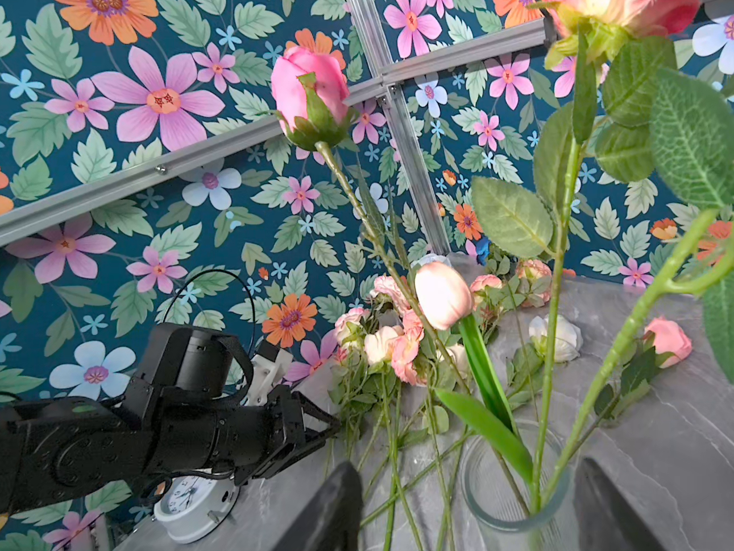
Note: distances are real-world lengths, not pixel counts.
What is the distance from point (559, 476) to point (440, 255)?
0.756m

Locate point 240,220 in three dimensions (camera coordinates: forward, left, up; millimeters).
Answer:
(716, 204, 89)

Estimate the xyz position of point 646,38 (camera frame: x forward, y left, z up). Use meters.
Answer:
(0.132, -0.113, 0.091)

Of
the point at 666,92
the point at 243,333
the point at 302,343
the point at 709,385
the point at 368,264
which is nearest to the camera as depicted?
the point at 666,92

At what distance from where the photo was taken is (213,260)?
2.318 feet

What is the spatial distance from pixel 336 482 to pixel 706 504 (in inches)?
16.60

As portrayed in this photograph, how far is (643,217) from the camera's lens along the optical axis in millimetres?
511

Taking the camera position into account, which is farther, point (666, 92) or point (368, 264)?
point (368, 264)

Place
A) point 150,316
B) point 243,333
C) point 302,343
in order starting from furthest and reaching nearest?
point 302,343
point 243,333
point 150,316

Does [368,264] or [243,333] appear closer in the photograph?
[243,333]

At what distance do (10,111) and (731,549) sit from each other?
2.864 ft

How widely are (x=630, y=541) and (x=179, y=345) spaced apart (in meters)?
0.404

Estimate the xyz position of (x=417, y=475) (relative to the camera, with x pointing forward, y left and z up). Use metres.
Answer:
(0.473, -0.065, -0.228)

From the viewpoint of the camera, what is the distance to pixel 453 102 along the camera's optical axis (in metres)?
0.698

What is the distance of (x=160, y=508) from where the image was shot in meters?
0.570

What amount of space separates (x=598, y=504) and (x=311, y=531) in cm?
5.7

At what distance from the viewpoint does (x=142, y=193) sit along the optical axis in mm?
639

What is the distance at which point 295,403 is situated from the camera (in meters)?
0.479

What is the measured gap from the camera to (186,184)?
66.6 cm

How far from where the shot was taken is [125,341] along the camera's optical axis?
0.662 meters

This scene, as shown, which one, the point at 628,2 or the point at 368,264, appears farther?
the point at 368,264

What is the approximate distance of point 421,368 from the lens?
56.9 cm

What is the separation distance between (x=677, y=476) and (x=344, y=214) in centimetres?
67.9
